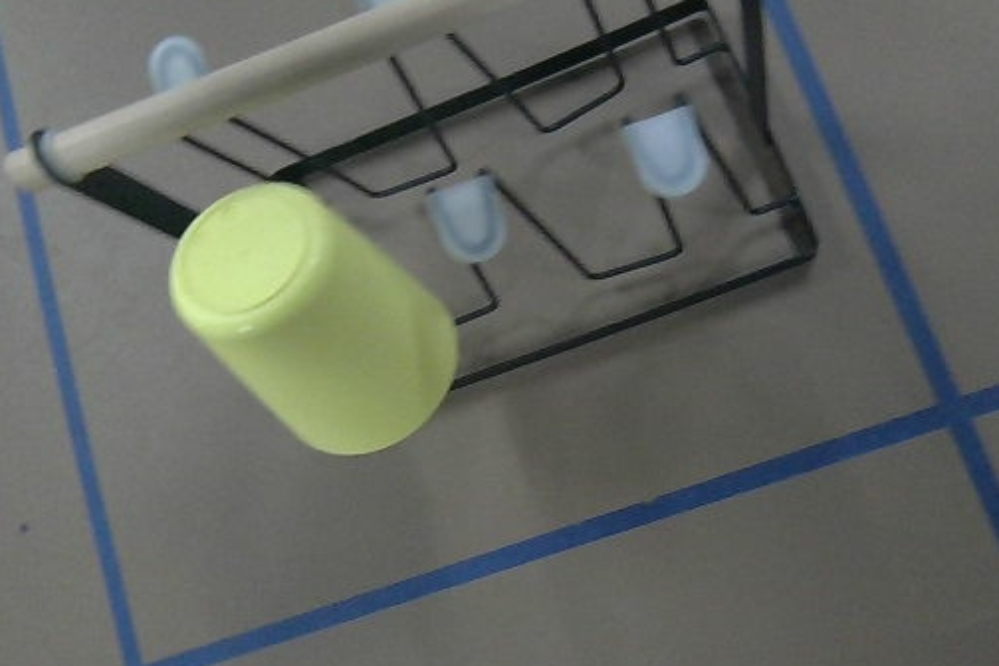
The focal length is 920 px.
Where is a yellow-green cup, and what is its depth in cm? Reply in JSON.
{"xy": [308, 312], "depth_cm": 28.3}
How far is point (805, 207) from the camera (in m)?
0.41
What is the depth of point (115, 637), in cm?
46.1
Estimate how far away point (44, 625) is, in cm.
47.1
